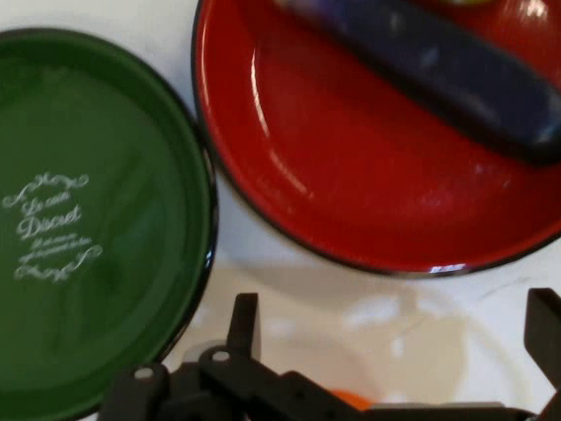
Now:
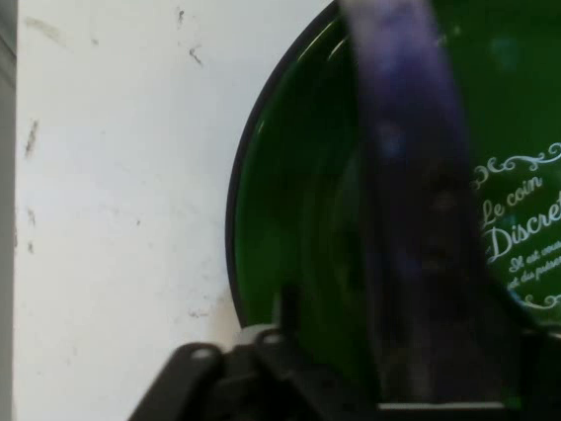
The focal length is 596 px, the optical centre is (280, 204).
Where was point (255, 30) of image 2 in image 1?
out of view
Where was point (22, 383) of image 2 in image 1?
out of view
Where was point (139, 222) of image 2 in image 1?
out of view
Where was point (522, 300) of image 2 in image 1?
[25, 273]
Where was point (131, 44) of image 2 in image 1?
out of view
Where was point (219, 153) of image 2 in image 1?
out of view
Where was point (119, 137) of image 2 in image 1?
out of view
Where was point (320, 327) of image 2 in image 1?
out of view
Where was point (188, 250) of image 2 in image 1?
out of view
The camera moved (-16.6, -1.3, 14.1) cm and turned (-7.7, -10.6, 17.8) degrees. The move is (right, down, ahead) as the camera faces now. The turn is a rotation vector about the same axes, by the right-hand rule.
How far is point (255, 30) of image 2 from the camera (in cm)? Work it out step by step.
Same point in image 1: out of view, so can't triangulate
Depth by eye ≈ 27.5 cm
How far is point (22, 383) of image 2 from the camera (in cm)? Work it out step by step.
Same point in image 1: out of view, so can't triangulate
Depth by eye ≈ 31.9 cm
